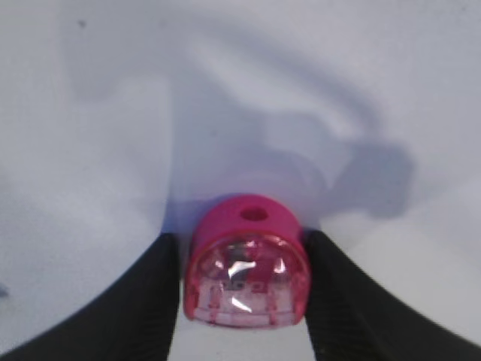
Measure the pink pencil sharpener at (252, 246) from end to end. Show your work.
Physical size ≈ 4.0 cm
Edges: (241, 327), (259, 196)
Apparent size = √((259 - 241)² + (327 - 196)²) = 132 px
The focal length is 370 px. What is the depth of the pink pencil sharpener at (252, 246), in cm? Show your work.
Depth = focal length · physical size / apparent size = 370 · 4.0 / 132 = 11.2 cm
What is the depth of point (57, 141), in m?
0.10
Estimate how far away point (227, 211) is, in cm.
10.7
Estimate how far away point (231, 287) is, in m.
0.11
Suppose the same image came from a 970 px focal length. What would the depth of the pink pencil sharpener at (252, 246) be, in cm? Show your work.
Depth = focal length · physical size / apparent size = 970 · 4.0 / 132 = 29.4 cm
